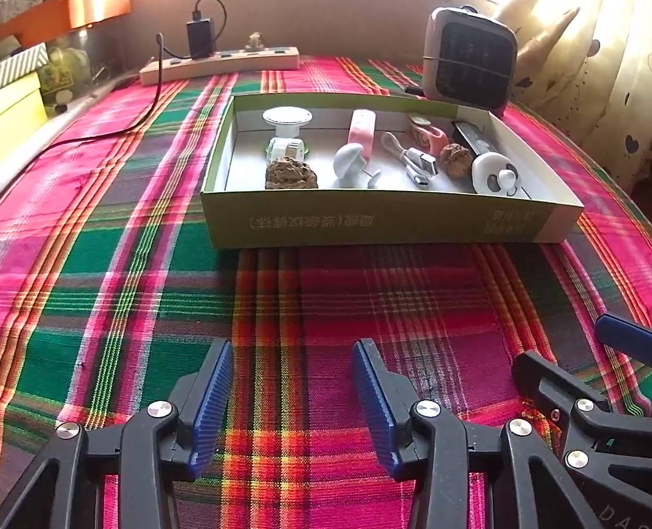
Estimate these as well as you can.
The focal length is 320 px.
The distance between the lens and pixel x=117, y=197 is 18.8 centimeters.
The distance between the lens and pixel x=209, y=22 is 36.1 centimeters.
Between pixel x=282, y=432 and pixel x=70, y=400, the distance is 9.3 centimeters.
The 3D distance between pixel x=209, y=22 and pixel x=138, y=330 comes to 47.1 centimeters.
The estimated depth of pixel x=138, y=330 from the camera is 12.5 centimeters.
Pixel x=70, y=400 is at a depth of 9.6 centimeters.
From the viewpoint of this photo, pixel x=282, y=432 is 10.4 centimeters away.
The camera depth at pixel x=237, y=493 is 8.7 centimeters.
